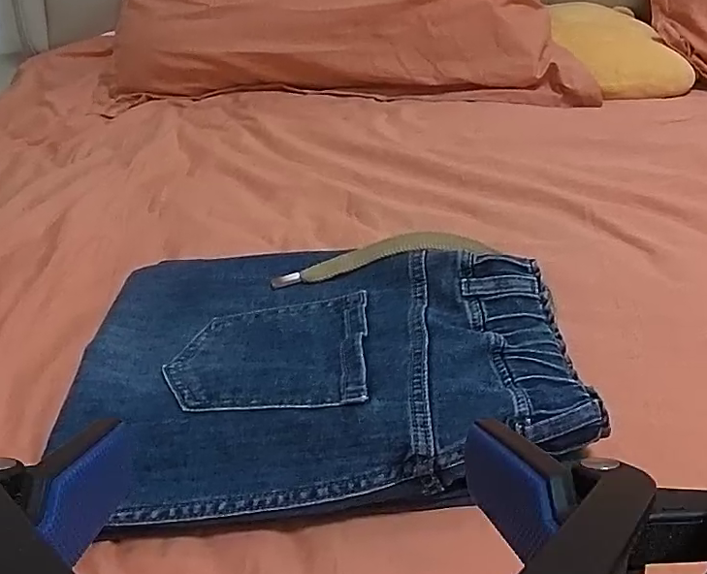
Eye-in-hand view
Can the camera see the yellow cushion right now? Yes or no?

yes

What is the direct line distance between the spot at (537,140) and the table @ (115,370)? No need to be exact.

not in frame

